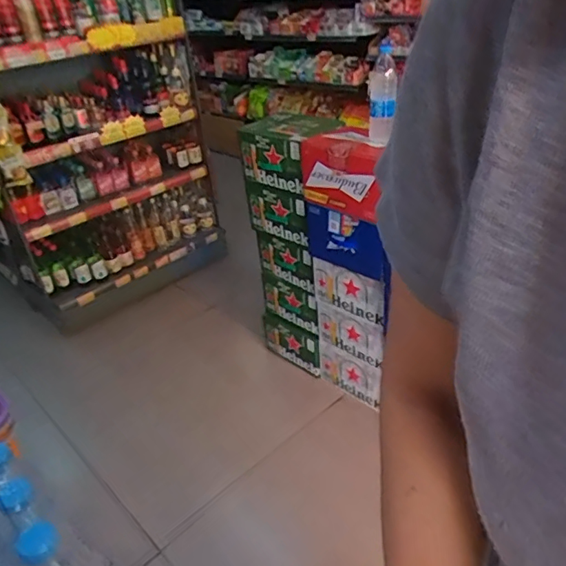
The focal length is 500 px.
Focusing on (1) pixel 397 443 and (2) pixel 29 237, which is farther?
(2) pixel 29 237

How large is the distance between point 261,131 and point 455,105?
54.42 inches

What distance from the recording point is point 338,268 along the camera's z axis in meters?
1.570

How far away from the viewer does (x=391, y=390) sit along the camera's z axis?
363 millimetres

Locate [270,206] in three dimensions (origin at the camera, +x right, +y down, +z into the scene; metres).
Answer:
(-0.040, -0.252, 1.669)

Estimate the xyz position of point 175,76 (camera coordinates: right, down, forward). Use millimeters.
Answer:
(-504, -974, 2373)

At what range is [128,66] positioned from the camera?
2.160 m

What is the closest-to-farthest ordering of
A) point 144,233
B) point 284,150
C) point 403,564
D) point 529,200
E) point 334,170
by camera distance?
point 529,200 < point 403,564 < point 334,170 < point 284,150 < point 144,233

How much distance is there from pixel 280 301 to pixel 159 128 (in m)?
1.151

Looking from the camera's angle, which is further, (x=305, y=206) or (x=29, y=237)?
(x=29, y=237)

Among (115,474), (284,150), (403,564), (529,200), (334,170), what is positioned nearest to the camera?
(529,200)

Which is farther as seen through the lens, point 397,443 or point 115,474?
point 115,474

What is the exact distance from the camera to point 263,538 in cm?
143.5

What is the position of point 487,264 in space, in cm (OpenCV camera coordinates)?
(7.9, -0.7, 19.3)

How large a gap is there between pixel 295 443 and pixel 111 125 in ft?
5.290

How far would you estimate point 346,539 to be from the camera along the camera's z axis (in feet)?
4.750

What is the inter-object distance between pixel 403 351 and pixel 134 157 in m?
2.282

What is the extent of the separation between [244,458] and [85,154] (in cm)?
153.0

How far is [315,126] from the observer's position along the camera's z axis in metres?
1.579

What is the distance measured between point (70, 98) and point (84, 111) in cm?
7.3

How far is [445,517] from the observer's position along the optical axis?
335 mm

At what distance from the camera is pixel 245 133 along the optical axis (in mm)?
1594

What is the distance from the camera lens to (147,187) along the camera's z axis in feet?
8.324
